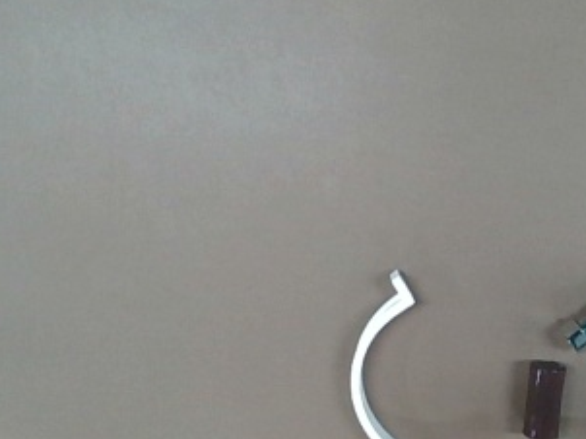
> Distance between point (326,202) and point (117,265) please
Give it in mm.
~185 millimetres
> From where this photo was taken, how far away is point (117,265) in mm?
~649 millimetres
> distance from point (286,422) to point (449,278) in mm?
~186 millimetres
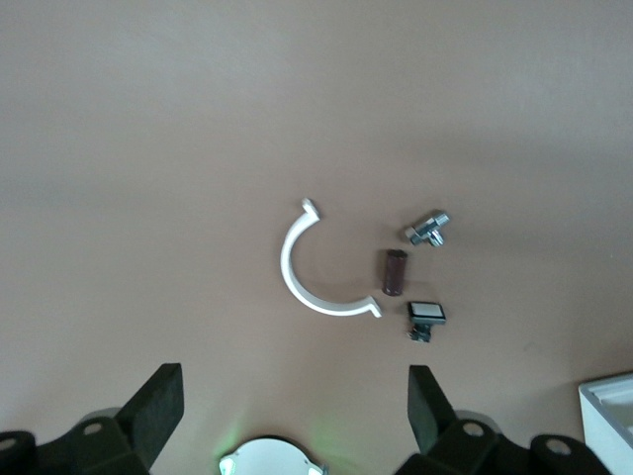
> Distance between point (248,81) and point (51,79) please
Give it in mm.
~251 millimetres
> From where this photo was taken, how far away is point (34,305) in mm?
~605 millimetres
> distance from point (39,171) to point (303,101) in mm?
~378 millimetres
